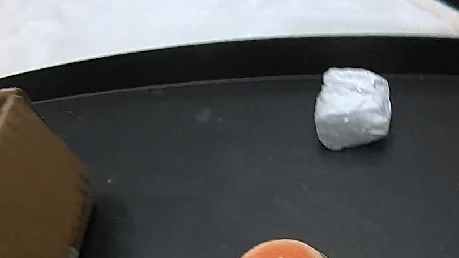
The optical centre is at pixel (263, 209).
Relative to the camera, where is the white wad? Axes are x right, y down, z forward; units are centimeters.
(4.9, -4.6, 23.3)
